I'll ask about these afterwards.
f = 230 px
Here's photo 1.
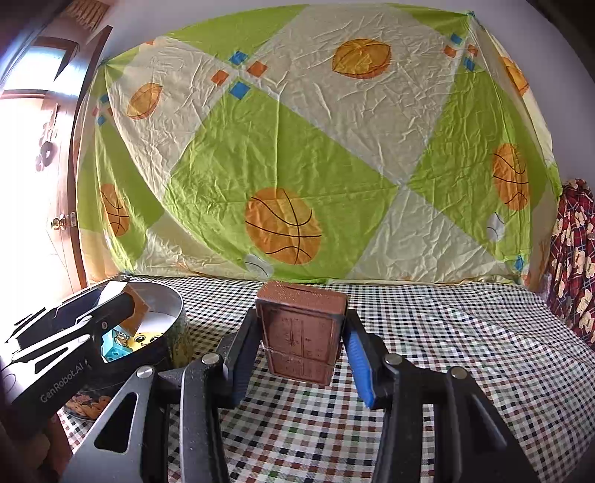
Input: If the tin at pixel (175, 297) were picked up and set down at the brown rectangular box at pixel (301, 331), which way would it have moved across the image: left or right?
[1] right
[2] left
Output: 1
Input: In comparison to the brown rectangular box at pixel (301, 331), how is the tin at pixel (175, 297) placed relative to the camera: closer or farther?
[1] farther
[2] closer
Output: 1
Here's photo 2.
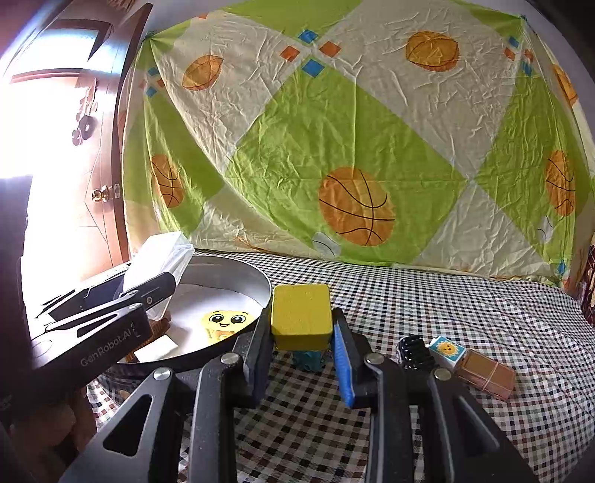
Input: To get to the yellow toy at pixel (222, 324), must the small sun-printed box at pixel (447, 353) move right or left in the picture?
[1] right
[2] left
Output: 2
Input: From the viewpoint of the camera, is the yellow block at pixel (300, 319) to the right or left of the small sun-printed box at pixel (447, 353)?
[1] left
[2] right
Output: 1
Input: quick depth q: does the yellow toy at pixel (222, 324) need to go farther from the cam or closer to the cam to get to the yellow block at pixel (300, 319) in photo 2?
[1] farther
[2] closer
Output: 2
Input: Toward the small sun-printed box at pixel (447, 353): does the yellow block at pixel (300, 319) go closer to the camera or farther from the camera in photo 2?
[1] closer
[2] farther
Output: 2
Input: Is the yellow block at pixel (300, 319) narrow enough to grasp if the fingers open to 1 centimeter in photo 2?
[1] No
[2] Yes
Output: 1
